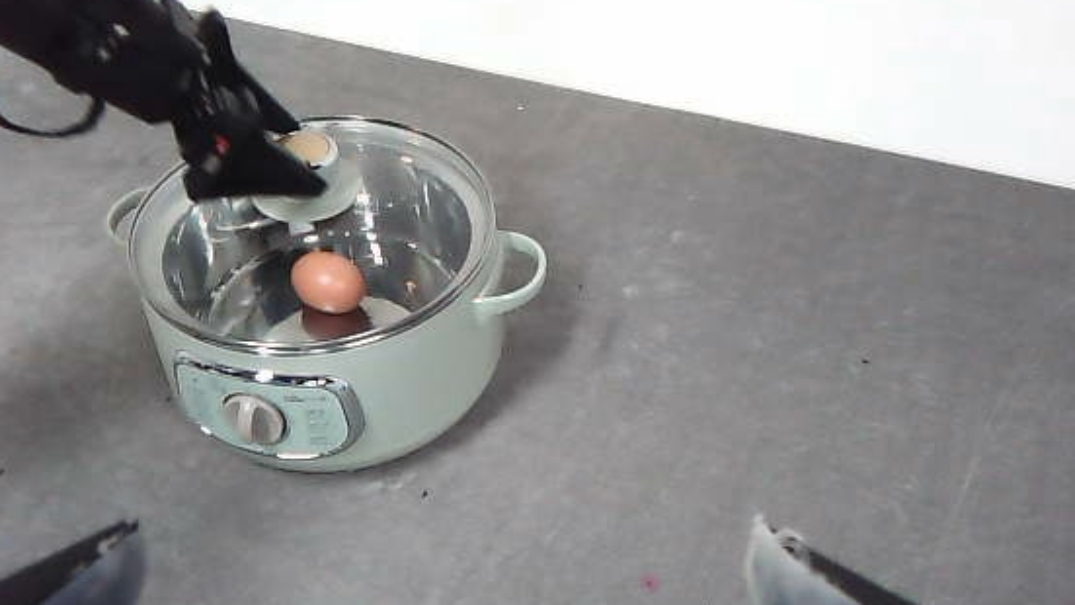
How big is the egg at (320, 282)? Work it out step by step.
Actual size ≈ 5.1 cm
Edges: (291, 282), (363, 282)
Size in the image = 363 − 291 = 72 px
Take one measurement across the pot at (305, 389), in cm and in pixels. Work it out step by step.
Actual size ≈ 22.7 cm
Edges: (162, 360), (496, 230)
Size in the image = √((496 − 162)² + (360 − 230)²) = 358 px
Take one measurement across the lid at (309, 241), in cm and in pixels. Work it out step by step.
Actual size ≈ 23.2 cm
Edges: (148, 300), (482, 179)
Size in the image = √((482 − 148)² + (300 − 179)²) = 355 px
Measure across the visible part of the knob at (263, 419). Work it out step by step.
Actual size ≈ 3.3 cm
Edges: (229, 419), (283, 419)
Size in the image = 283 − 229 = 54 px
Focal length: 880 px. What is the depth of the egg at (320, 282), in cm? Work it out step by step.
Depth = focal length × actual size / size in the image = 880 × 5.1 / 72 = 62.3 cm
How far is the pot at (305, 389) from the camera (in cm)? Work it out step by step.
Depth = focal length × actual size / size in the image = 880 × 22.7 / 358 = 55.8 cm
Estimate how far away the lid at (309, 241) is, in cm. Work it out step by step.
Depth = focal length × actual size / size in the image = 880 × 23.2 / 355 = 57.5 cm
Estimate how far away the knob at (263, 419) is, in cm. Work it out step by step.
Depth = focal length × actual size / size in the image = 880 × 3.3 / 54 = 53.8 cm
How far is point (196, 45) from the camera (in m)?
0.462
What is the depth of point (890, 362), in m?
0.657
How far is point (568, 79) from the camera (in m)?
0.926
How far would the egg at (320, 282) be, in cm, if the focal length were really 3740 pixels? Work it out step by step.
Depth = focal length × actual size / size in the image = 3740 × 5.1 / 72 = 264.9 cm
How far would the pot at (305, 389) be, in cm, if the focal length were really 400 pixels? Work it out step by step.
Depth = focal length × actual size / size in the image = 400 × 22.7 / 358 = 25.4 cm
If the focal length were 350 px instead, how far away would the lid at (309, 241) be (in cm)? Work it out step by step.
Depth = focal length × actual size / size in the image = 350 × 23.2 / 355 = 22.9 cm
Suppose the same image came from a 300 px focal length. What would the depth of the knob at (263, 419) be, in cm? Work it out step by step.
Depth = focal length × actual size / size in the image = 300 × 3.3 / 54 = 18.3 cm
